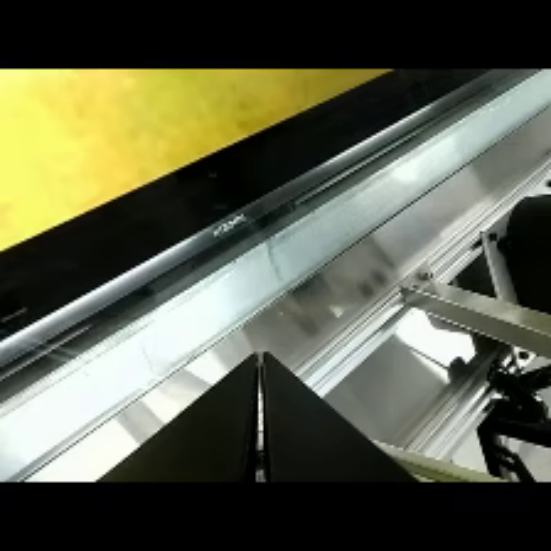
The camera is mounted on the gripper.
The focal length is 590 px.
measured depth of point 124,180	13.5 in.
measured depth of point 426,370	19.5 in.
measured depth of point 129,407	13.3 in.
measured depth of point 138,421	13.5 in.
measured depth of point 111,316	13.1 in.
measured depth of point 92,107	12.9 in.
